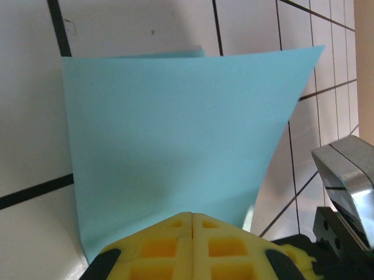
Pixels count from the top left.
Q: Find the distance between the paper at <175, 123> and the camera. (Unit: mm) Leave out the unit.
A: 114
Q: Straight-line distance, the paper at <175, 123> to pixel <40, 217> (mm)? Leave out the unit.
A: 67
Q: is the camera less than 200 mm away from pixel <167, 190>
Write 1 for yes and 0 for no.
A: 1
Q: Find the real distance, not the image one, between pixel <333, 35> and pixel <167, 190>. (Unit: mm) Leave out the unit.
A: 385
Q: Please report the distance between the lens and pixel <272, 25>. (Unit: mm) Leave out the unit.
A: 207
